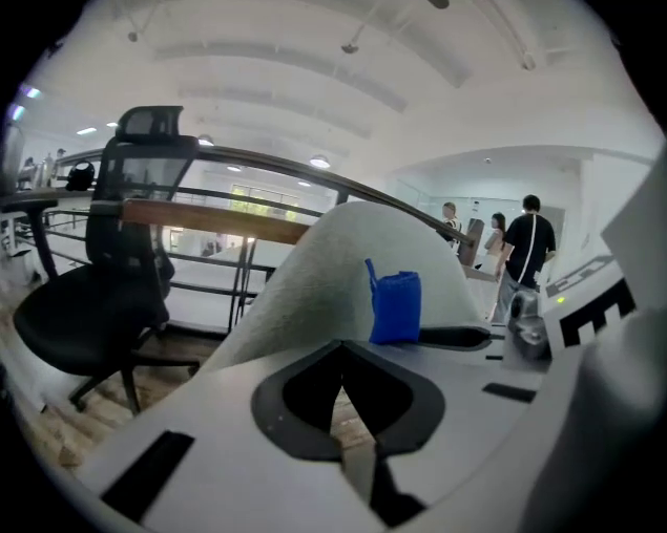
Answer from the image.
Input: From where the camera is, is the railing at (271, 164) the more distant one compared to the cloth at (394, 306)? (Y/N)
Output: Y
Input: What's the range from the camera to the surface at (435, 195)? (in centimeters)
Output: 368.8
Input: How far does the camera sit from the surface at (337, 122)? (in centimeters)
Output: 326.7
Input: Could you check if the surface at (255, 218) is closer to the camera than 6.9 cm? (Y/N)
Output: N
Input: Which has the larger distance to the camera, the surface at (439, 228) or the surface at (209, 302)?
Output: surface at (439, 228)
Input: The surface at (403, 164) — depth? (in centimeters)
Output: 247.0
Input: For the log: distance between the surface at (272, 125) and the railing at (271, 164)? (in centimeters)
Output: 477.9
